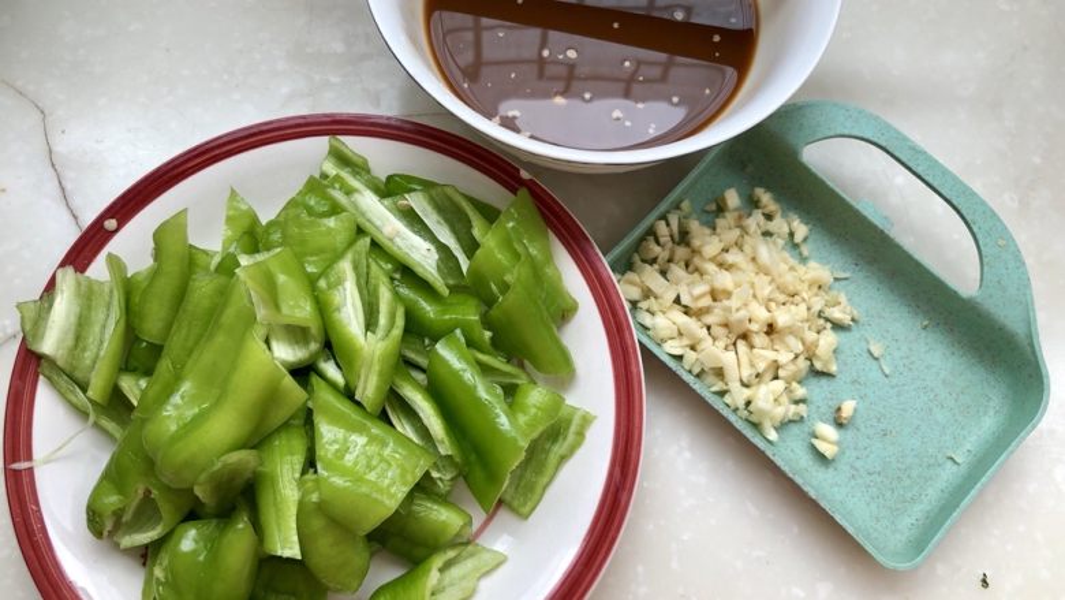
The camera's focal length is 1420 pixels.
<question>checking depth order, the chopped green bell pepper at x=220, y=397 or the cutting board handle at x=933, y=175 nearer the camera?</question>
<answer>chopped green bell pepper</answer>
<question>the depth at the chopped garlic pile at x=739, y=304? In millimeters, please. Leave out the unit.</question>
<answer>512</answer>
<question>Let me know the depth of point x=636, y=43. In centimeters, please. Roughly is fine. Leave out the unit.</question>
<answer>52</answer>
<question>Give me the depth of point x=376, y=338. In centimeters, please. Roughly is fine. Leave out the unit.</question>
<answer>46</answer>
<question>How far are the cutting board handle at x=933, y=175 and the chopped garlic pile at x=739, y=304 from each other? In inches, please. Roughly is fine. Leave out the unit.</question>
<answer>3</answer>
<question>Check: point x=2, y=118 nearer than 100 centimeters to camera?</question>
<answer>Yes</answer>
